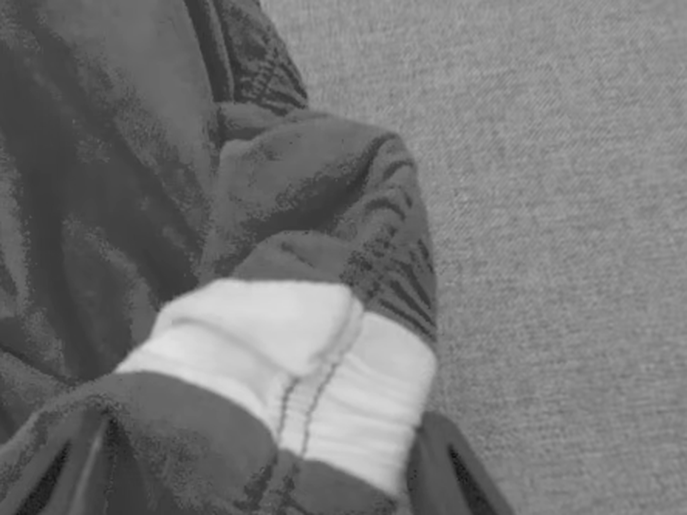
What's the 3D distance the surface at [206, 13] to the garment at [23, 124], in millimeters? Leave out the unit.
38
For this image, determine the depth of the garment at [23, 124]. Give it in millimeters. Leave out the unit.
134
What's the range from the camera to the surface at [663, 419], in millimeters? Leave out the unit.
140
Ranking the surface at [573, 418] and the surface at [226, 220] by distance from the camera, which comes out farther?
surface at [573, 418]
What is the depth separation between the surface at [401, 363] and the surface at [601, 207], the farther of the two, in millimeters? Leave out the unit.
50
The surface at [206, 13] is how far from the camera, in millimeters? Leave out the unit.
140
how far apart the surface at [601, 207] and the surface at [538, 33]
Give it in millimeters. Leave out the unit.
48
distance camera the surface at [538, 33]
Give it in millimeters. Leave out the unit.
184
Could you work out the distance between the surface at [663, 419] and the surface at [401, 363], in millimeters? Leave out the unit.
59
